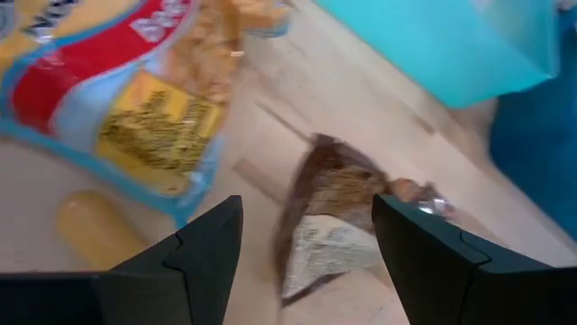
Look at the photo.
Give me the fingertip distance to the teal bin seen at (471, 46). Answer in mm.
I estimate 173 mm.

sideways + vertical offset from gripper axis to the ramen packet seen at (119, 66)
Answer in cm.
Move the gripper 6.9 cm to the left and 5.0 cm up.

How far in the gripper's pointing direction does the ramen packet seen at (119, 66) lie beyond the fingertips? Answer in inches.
0.5 in more.

